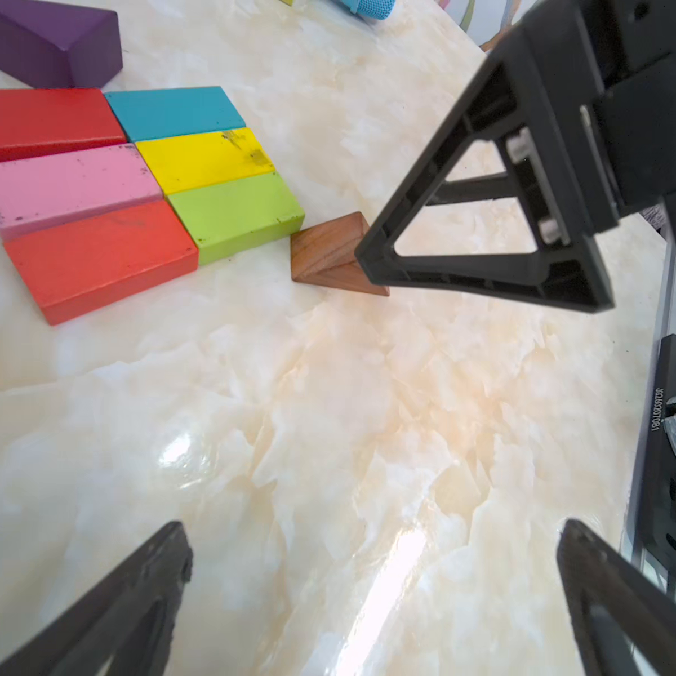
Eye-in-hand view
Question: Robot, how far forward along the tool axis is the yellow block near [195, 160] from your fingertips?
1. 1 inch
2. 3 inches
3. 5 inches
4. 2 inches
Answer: 3.

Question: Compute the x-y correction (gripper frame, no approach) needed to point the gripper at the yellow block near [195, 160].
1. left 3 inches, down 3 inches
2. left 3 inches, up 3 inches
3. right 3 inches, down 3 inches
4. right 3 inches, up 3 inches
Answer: 2.

